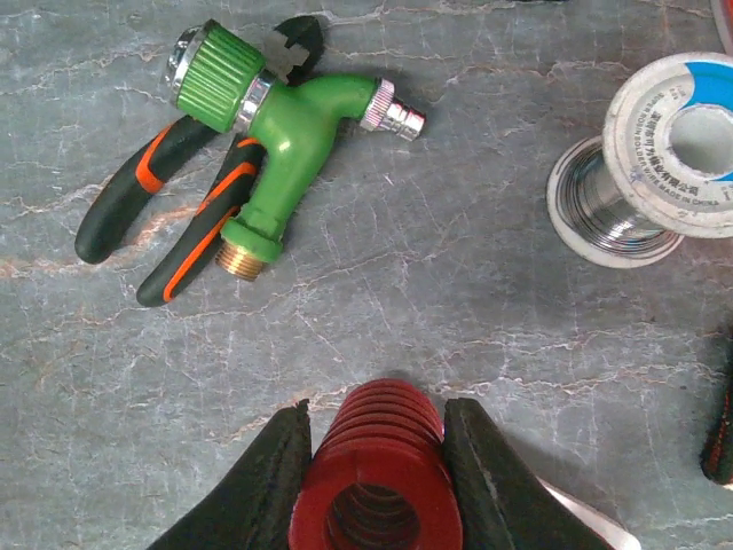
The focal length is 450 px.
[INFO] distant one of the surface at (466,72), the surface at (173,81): surface at (466,72)
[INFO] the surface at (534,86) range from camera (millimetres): 216
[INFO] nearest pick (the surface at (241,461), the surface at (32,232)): surface at (241,461)
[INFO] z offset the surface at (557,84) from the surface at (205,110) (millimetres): 41
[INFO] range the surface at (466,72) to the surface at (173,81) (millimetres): 136
